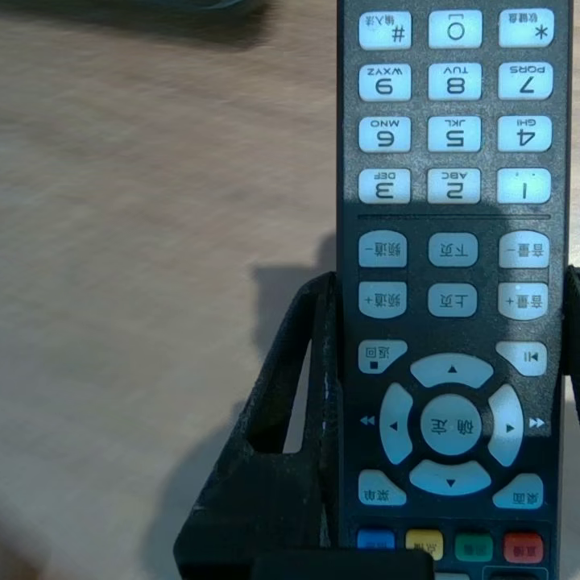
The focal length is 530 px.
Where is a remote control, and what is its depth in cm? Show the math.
Position in the image: (455, 67)
Edges: (341, 288), (561, 290)
Size in pixels = √((561 - 341)² + (290 - 288)²) = 220 px
Actual size ≈ 4.4 cm
Distance = focal length · actual size / size in pixels = 530 · 4.4 / 220 = 10.6 cm
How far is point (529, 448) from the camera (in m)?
0.103
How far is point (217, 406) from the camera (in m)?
0.159
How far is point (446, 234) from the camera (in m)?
0.105
